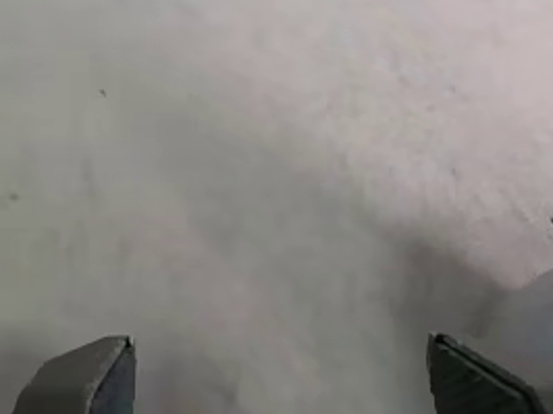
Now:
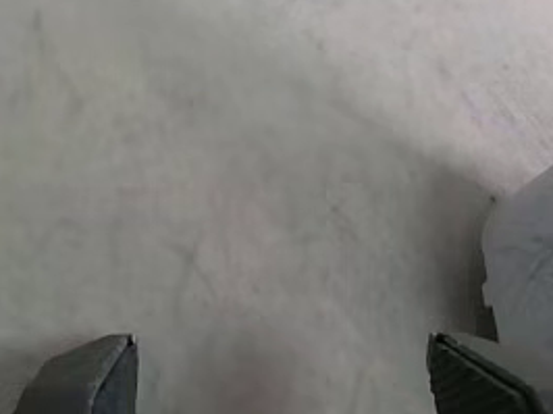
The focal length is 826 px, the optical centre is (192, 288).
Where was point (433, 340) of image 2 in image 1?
on the gripper
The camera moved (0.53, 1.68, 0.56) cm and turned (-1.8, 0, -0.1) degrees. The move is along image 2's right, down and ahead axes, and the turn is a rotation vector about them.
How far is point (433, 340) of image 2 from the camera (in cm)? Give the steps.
In image 1: it moves with the camera, so can't triangulate
Estimated depth: about 11.7 cm
